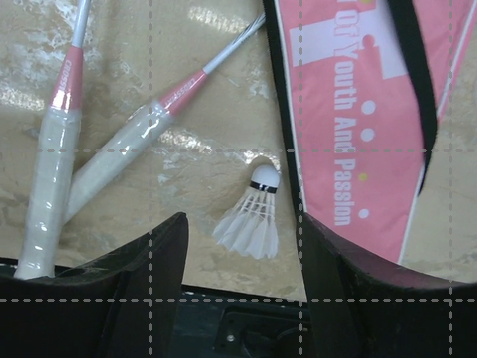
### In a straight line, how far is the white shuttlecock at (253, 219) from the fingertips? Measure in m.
The gap between the jaw tips and the white shuttlecock at (253, 219) is about 0.115 meters.

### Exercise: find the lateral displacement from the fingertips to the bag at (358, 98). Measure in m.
The left-right offset of the bag at (358, 98) with respect to the end effector is 0.100 meters right.

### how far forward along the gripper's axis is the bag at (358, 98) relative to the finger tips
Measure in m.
The approach-axis offset between the TCP and the bag at (358, 98) is 0.138 meters.

